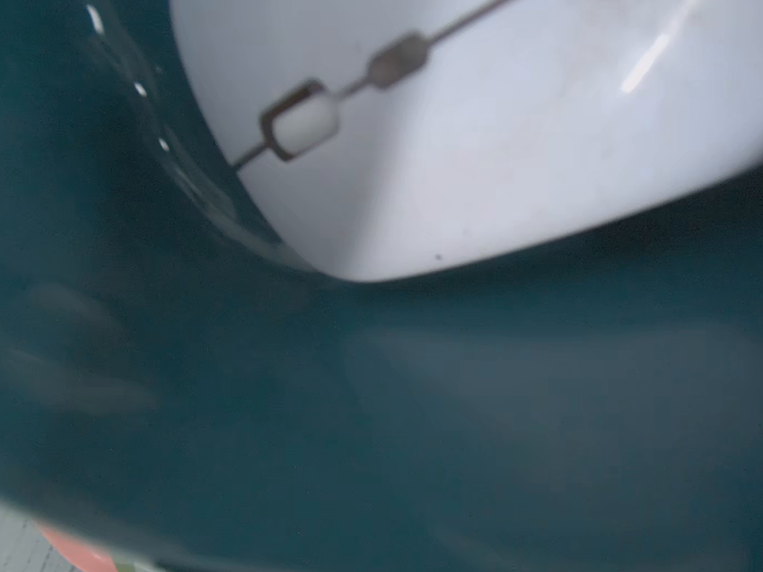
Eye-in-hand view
How much do I need to move up or down, in my own frame, to center the gripper on the white mouse at 438,119? Roughly is fine.
Shift 0.09 m up to line up.
Tell me the distance from the viewpoint to the white mouse at 438,119. Roughly is fine.
Somewhere near 0.06 m.
